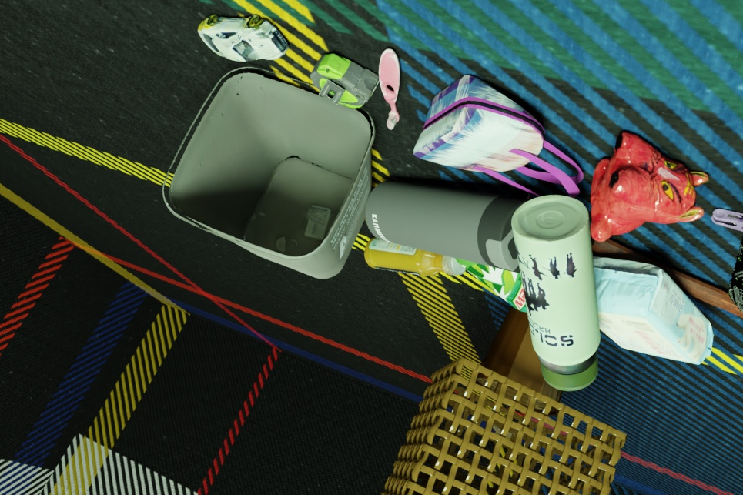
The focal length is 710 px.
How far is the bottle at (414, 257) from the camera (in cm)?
110.4
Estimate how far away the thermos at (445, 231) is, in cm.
84.2
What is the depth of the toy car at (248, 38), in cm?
74.1
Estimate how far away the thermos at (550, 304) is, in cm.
75.5
